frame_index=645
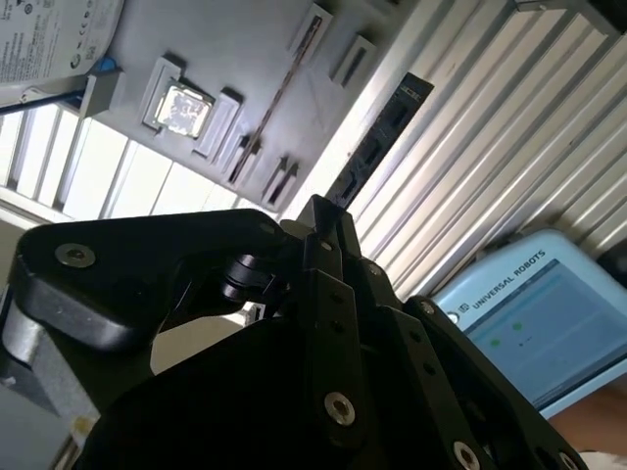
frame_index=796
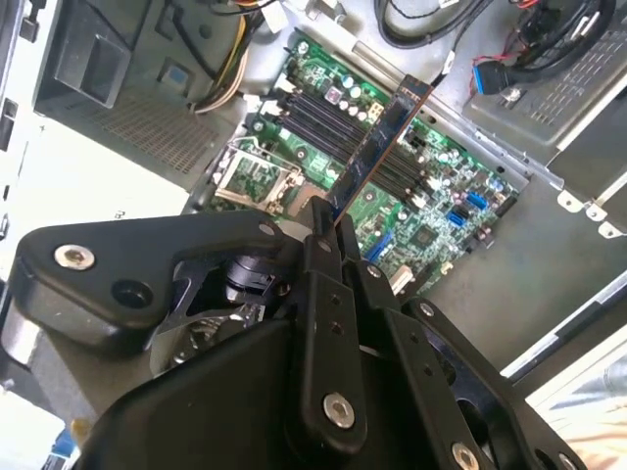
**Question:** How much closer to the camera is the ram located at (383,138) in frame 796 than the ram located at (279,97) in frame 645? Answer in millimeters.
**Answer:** 155

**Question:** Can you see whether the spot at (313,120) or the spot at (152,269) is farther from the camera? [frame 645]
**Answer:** spot at (313,120)

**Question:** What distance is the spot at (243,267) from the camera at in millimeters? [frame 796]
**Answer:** 111

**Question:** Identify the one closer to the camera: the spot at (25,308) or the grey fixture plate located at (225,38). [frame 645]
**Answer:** spot at (25,308)

